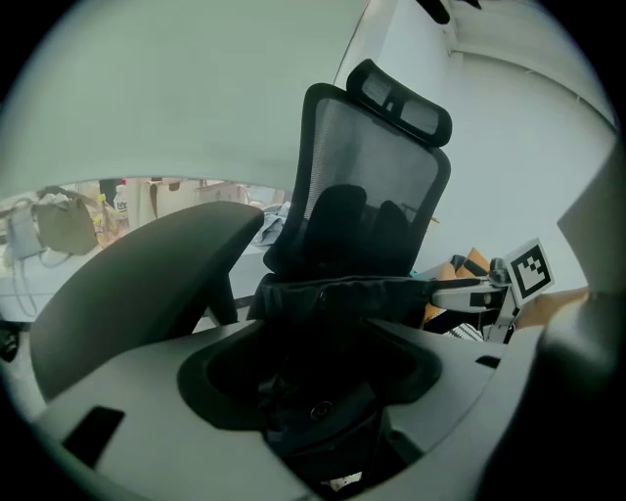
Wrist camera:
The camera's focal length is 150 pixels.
Please compute the straight-line distance between the surface at <446, 239> and the surface at <319, 117>. Give it in centimeters.
=> 141.9
Along the viewing direction, how far away is the surface at <446, 239>, in centimeters?
=> 106.2
Which is more close to camera, the surface at <418, 189> or the surface at <319, 117>?
=> surface at <319, 117>
Could you estimate how far the surface at <200, 136> is from the camera, in centimeters?
=> 38.9
What is the Euclidean distance between the surface at <418, 189> and the surface at <286, 272>, in centimeters?
=> 50.8
Please report the distance between the lens and the surface at <281, 251>. Give it in centimeters.
=> 40.2
